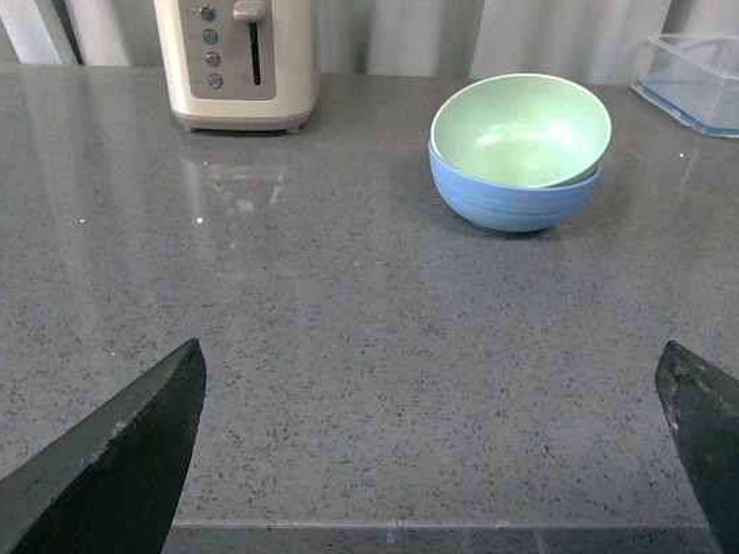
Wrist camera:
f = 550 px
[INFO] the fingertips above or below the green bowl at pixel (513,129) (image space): below
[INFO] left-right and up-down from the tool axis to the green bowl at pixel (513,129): 0.11 m to the right; 0.08 m down
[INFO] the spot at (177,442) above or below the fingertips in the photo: below
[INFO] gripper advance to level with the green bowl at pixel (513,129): 0.37 m
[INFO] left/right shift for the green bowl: 0.11 m to the right
